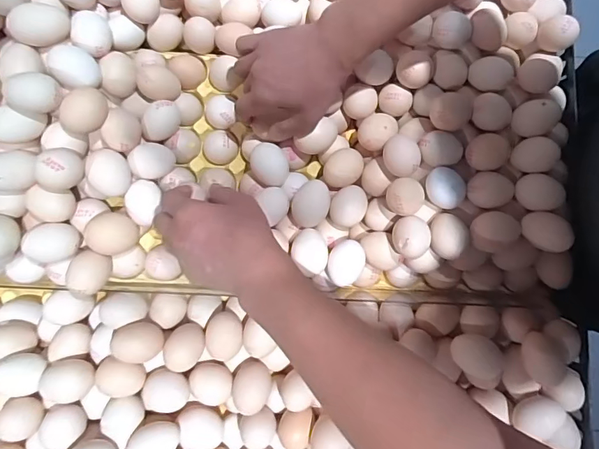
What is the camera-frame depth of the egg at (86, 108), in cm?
47.6
